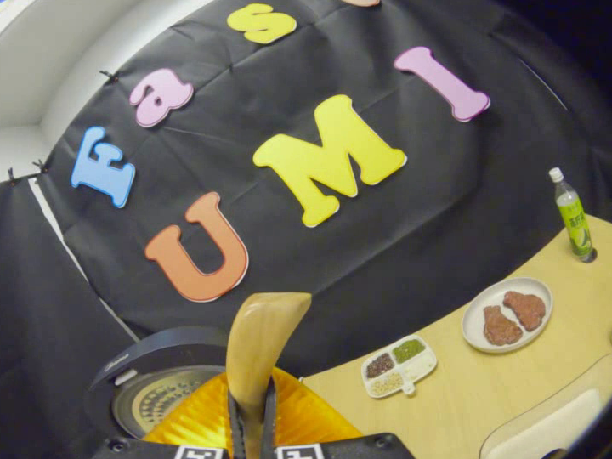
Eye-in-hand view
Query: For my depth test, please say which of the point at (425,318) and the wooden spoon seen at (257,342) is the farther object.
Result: The point at (425,318)
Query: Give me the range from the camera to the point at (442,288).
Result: Around 28.4 in
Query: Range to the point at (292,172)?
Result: Around 29.5 in
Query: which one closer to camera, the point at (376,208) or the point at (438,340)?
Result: The point at (438,340)
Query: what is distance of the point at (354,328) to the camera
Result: Around 29.7 in
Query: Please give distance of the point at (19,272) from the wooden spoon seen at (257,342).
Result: Around 46.7 in
